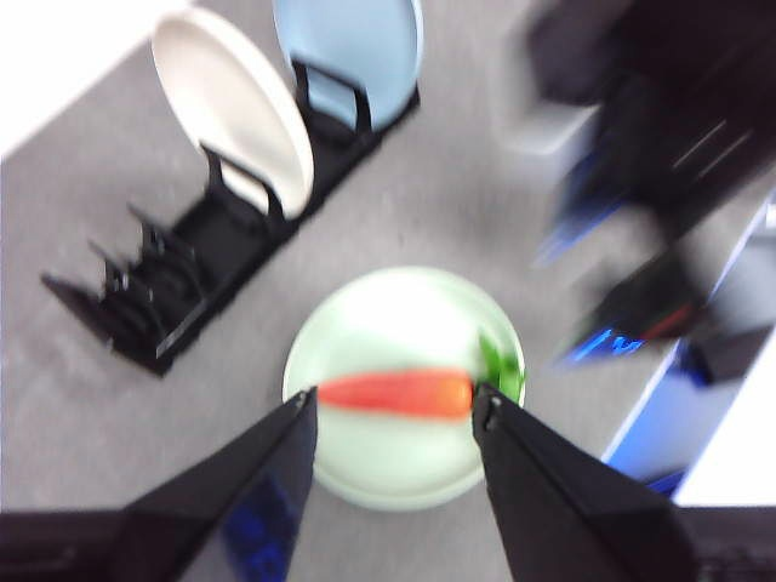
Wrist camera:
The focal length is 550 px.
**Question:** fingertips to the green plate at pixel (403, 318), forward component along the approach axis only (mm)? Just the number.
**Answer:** 347

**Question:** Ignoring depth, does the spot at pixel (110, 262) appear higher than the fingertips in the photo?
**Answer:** yes

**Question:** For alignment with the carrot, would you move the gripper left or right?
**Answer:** right

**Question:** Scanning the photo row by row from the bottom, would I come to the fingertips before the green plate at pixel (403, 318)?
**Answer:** yes

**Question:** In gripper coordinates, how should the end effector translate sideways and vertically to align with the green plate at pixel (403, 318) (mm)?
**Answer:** right: 6 / down: 127

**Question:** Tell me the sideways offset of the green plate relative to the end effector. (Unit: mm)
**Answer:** right: 6

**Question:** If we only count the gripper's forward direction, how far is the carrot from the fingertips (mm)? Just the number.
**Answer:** 264

